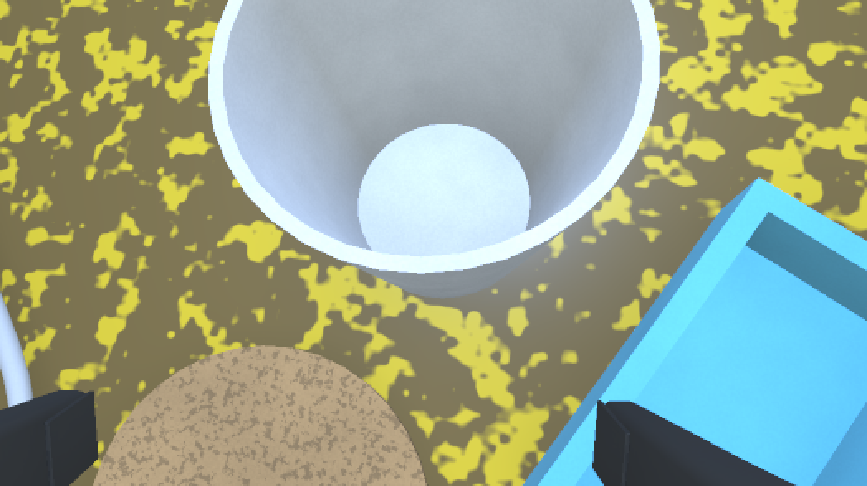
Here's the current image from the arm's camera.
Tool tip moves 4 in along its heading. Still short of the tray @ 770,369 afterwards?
No
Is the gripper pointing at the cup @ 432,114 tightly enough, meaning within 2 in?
No
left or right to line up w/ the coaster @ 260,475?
Left
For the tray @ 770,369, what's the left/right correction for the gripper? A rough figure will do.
Right 11 cm
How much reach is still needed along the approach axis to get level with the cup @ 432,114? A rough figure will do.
About 8 cm
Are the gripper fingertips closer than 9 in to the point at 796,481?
Yes
